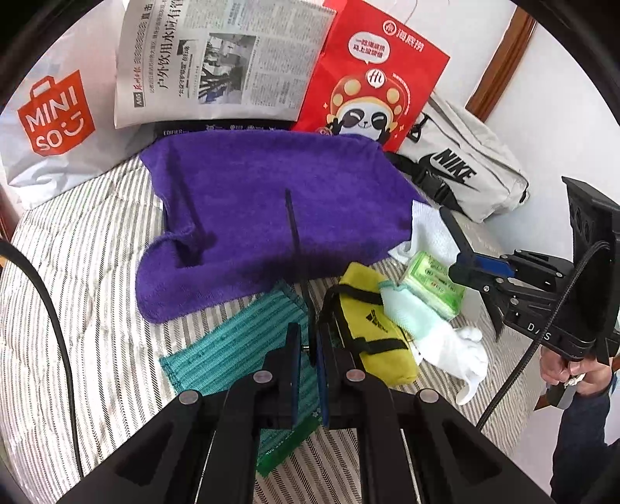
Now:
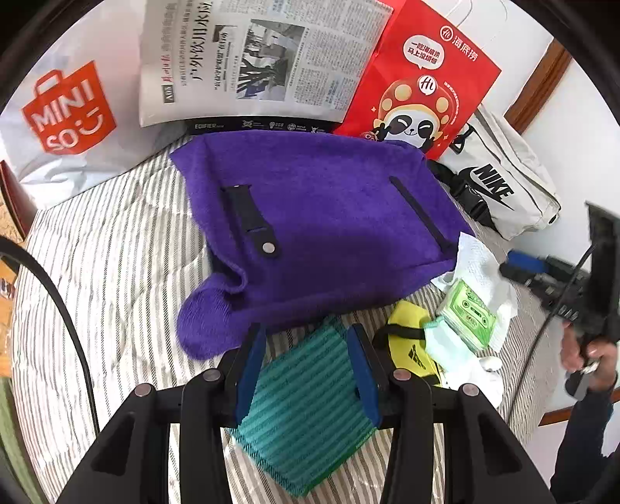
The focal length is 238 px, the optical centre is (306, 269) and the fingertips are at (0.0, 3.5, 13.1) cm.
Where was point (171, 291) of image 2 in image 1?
[134, 267]
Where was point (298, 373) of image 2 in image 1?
[246, 332]
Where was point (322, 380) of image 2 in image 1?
[271, 340]
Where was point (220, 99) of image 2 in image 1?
[183, 105]
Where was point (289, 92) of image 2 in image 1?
[245, 96]
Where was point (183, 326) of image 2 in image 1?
[139, 285]
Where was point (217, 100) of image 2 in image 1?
[181, 105]
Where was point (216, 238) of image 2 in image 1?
[171, 209]
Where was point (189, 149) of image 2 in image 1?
[155, 149]
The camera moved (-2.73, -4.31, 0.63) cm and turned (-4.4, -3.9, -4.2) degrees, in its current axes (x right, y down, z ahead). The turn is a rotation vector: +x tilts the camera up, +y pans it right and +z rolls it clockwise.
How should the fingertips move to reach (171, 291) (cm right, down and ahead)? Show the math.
Same point in image 1: (134, 267)
Lens distortion: too large to triangulate
Depth by eye ≈ 17.1 cm
Right of the camera ≈ -11.0 cm
Down from the camera ≈ 1.8 cm
From the fingertips = (right, down, depth) − fingertips = (-11.0, 1.8, 17.1) − (0.0, 3.5, 13.1) = (-11.0, -1.7, 4.0) cm
Between the fingers? no
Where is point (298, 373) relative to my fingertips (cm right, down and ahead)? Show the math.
Same point in image 1: (246, 332)
Lens distortion: small
With the camera's turn undone = (246, 332) rotated by (4.4, 3.9, 4.2) degrees = (260, 308)
Shift in y = 308 − 373 = -65 px
Pixels from centre = 308 − 269 = 39 px
Depth = (focal length × move down − pixels from centre × move ahead) / shift = (238 × (-4.31) − 39 × 0.63) / (-65) = (-1025.78 − 24.57) / (-65) = -1050.35 / (-65) = 16.2 cm
Right of the camera ≈ -0.6 cm
Down from the camera ≈ 7.6 cm
From the fingertips = (right, down, depth) − fingertips = (-0.6, 7.6, 16.2) − (0.0, 3.5, 13.1) = (-0.6, 4.1, 3.1) cm
Between the fingers? no
